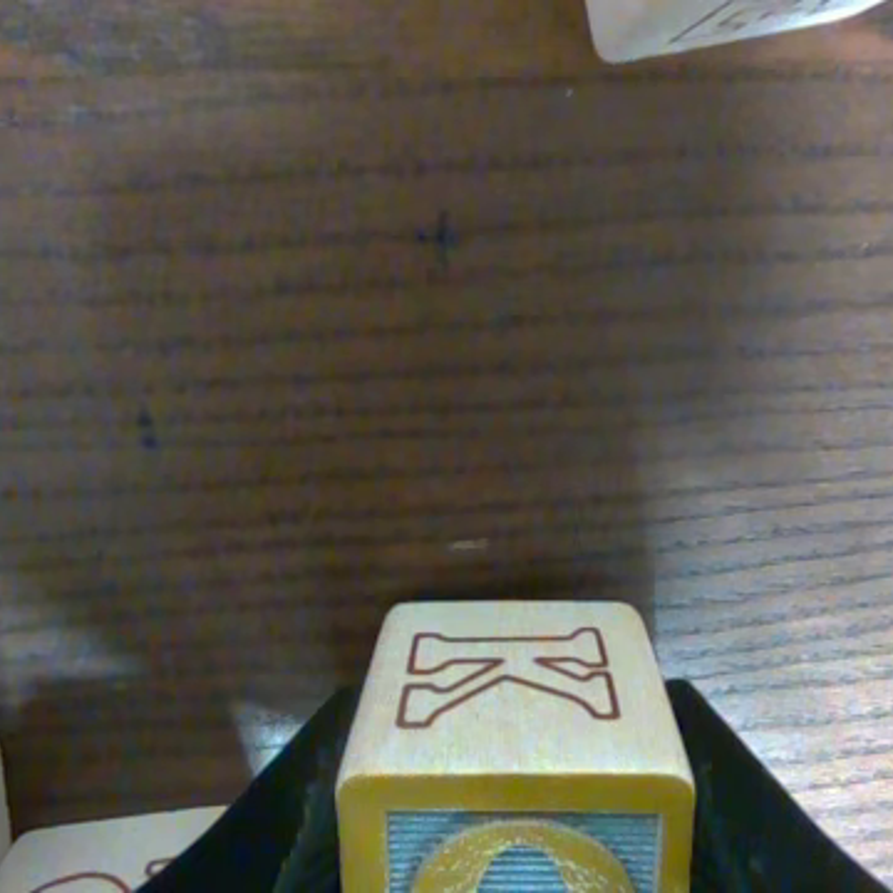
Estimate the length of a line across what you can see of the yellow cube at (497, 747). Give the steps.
Physical span ≈ 3.0 cm
Endpoints: (348, 747), (683, 747)
Apparent span = 683 - 348 = 335 px
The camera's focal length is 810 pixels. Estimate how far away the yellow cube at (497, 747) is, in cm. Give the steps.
Distance = focal length · physical span / apparent span = 810 · 3.0 / 335 = 7.3 cm
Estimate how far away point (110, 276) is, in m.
0.083
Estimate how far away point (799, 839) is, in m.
0.060
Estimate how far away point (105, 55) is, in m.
0.078
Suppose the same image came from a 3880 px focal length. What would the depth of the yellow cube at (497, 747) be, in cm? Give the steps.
Distance = focal length · physical span / apparent span = 3880 · 3.0 / 335 = 34.7 cm
